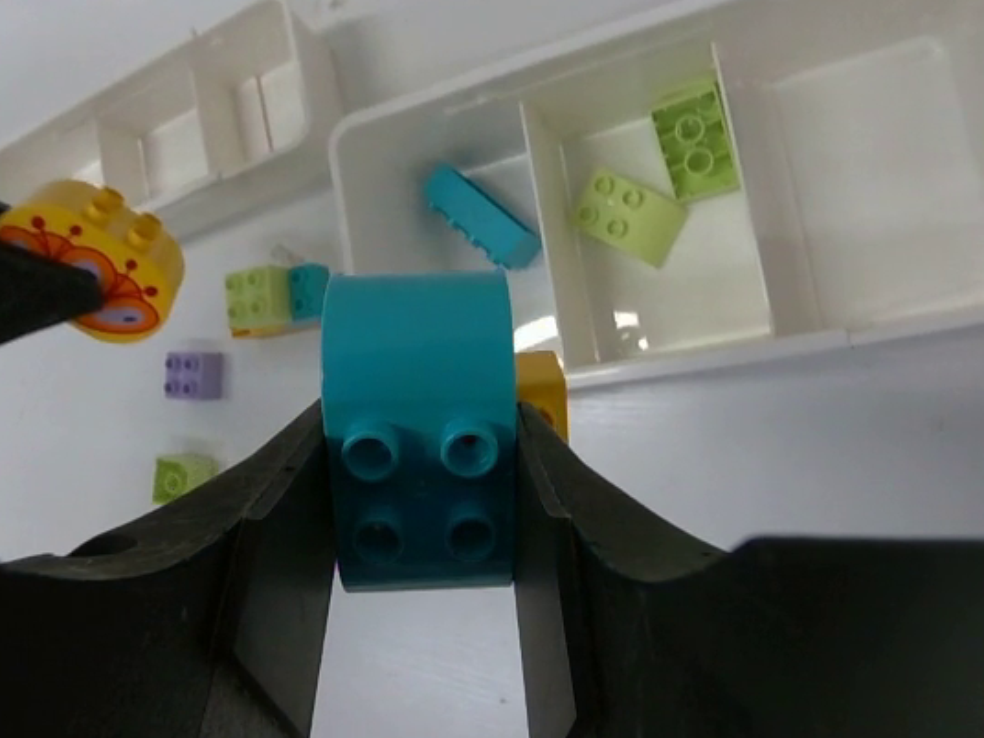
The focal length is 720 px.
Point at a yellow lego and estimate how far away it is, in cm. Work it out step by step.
Pixel: (81, 226)
Opposite edges: (38, 189), (162, 321)
Apparent span = √((162 - 38)² + (321 - 189)²) = 181 px
Actual span ≈ 6.1 cm
Distance = focal length · actual span / apparent span = 720 · 6.1 / 181 = 24.3 cm
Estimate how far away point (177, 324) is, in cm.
50.1
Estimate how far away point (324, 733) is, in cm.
43.2
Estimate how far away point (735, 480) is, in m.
0.347
